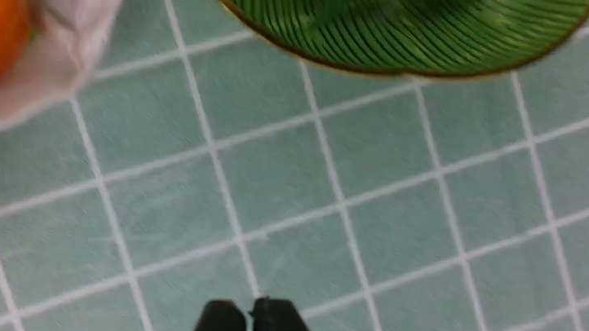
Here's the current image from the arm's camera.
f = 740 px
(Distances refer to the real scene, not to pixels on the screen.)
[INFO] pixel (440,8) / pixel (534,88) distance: 6.1 cm
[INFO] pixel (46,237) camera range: 28.1 cm
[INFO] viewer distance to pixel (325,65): 27.5 cm
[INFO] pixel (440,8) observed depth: 31.9 cm
